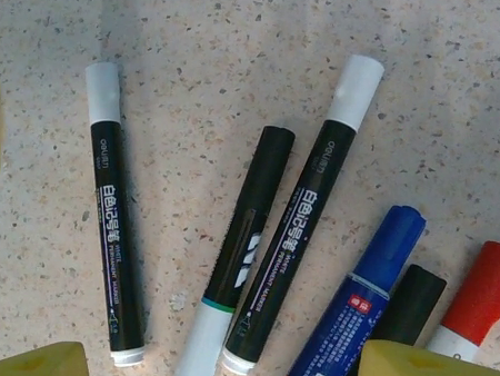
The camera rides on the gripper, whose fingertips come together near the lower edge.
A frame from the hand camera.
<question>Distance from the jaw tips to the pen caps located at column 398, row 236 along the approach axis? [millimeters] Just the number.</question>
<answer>79</answer>
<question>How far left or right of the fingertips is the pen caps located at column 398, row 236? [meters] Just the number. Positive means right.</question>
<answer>0.070</answer>
